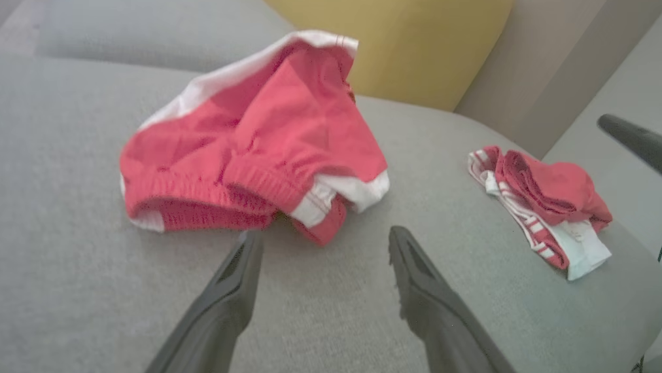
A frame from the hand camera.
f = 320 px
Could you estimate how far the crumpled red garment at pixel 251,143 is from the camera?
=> The camera is 0.194 meters from the crumpled red garment at pixel 251,143.
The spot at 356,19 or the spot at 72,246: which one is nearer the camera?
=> The spot at 72,246 is the nearer one.
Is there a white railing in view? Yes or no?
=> No.
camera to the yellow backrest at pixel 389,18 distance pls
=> About 0.636 meters.
